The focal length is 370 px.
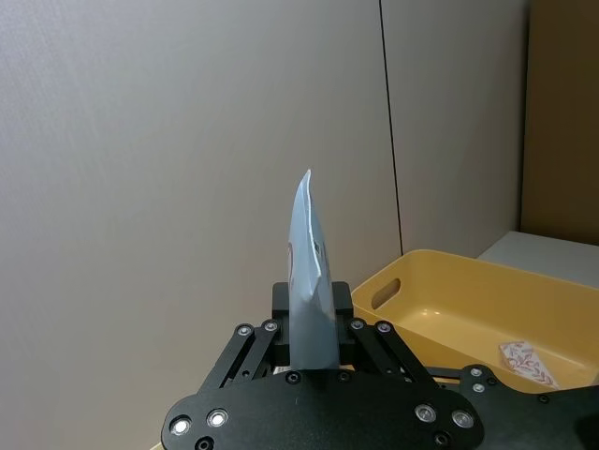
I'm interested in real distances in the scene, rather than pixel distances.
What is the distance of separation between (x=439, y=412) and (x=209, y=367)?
0.380 meters

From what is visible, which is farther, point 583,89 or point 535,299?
point 583,89

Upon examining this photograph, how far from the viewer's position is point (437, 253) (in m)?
0.628

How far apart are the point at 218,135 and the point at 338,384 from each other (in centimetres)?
32.4

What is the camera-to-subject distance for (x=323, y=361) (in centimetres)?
13.7

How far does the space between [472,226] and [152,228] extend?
26.03 inches

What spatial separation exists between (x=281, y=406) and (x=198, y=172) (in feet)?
1.017

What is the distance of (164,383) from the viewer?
40.1 cm

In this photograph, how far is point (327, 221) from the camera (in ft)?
1.675

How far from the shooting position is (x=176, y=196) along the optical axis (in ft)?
1.219

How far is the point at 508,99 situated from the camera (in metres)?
0.778

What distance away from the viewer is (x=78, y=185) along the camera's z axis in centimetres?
31.4

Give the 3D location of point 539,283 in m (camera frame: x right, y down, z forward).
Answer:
(0.342, 0.081, 0.518)

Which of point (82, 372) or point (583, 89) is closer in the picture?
point (82, 372)

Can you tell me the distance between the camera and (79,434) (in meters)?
0.354

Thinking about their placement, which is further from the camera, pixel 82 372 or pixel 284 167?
pixel 284 167

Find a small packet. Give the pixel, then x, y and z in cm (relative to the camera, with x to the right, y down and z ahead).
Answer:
(529, 360), at (28.9, 16.8, 45.7)

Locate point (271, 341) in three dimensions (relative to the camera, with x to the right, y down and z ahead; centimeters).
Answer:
(-1.1, 4.5, 14.5)
